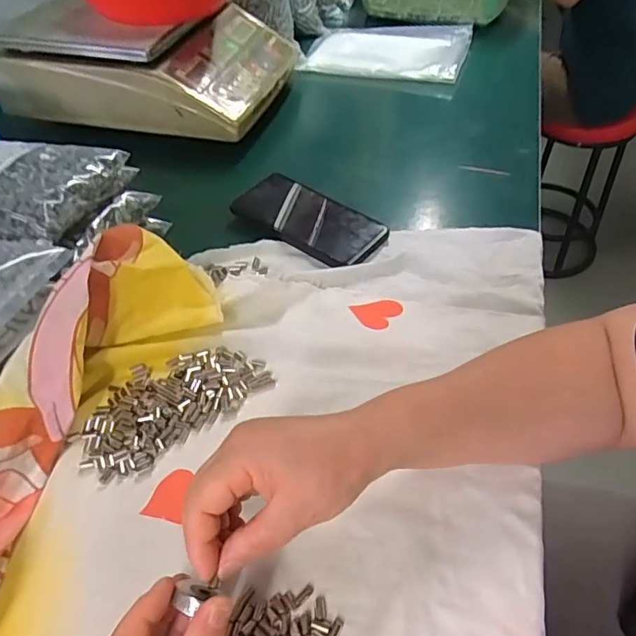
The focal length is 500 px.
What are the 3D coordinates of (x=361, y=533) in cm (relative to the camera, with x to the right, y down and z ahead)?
(2.9, 14.1, 30.7)

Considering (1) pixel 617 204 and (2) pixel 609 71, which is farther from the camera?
(1) pixel 617 204

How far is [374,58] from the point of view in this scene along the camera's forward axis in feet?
2.768

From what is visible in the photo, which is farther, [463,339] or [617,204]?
[617,204]

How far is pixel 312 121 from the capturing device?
2.856 feet

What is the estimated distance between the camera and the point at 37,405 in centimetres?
36.0

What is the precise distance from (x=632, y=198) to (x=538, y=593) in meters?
1.717

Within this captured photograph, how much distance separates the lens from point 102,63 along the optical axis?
64.6 centimetres

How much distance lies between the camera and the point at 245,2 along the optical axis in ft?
2.700

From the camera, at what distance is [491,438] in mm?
293

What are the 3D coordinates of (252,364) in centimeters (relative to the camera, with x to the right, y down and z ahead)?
(-5.2, 4.2, 41.6)

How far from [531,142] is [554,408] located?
1.529ft

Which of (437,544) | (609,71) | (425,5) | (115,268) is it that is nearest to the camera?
(437,544)

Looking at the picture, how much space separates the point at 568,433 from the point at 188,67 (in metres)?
0.604

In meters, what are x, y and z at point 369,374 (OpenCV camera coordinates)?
(0.043, 0.048, 0.397)

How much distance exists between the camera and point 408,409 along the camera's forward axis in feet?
0.928

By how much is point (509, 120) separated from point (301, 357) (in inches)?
19.97

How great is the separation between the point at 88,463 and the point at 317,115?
683 millimetres

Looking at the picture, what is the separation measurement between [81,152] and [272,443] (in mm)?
358

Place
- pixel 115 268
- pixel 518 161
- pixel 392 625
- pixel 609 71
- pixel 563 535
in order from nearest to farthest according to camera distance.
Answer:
pixel 392 625
pixel 115 268
pixel 563 535
pixel 518 161
pixel 609 71

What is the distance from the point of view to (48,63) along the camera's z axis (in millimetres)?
662

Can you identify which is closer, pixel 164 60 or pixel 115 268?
pixel 115 268

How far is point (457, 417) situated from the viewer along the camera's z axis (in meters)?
0.287
